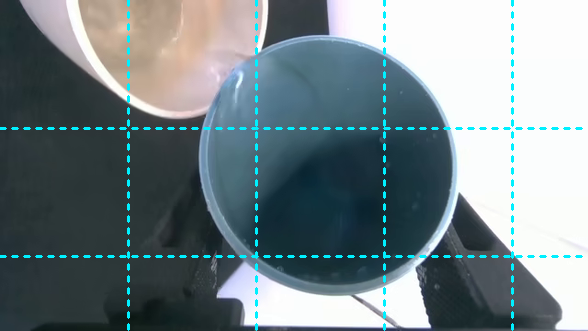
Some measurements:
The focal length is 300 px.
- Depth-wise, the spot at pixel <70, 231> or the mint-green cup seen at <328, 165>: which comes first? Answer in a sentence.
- Between the spot at pixel <70, 231> and the mint-green cup seen at <328, 165>, the one that comes first in depth is the mint-green cup seen at <328, 165>.
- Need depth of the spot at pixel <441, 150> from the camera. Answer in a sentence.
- The picture puts the spot at pixel <441, 150> at a depth of 8.4 centimeters.
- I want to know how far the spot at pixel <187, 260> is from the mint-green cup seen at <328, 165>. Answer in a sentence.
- Measured point to point, the spot at pixel <187, 260> and the mint-green cup seen at <328, 165> are 7.7 centimeters apart.
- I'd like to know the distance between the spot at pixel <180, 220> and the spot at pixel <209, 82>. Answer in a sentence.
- The distance of the spot at pixel <180, 220> from the spot at pixel <209, 82> is about 8.4 centimeters.
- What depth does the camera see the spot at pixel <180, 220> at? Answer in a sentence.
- The camera is separated from the spot at pixel <180, 220> by 8.5 centimeters.
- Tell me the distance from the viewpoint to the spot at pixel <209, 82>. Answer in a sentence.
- The camera depth at the spot at pixel <209, 82> is 14.6 centimeters.
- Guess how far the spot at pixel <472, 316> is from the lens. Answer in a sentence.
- In camera coordinates, the spot at pixel <472, 316> has a depth of 6.9 centimeters.
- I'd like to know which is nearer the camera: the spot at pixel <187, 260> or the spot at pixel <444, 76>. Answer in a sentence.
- Looking at the spot at pixel <187, 260> and the spot at pixel <444, 76>, the camera sits closer to the spot at pixel <187, 260>.
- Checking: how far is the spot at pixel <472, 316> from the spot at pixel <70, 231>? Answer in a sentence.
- Taking depth into account, the spot at pixel <472, 316> and the spot at pixel <70, 231> are 24.5 centimeters apart.
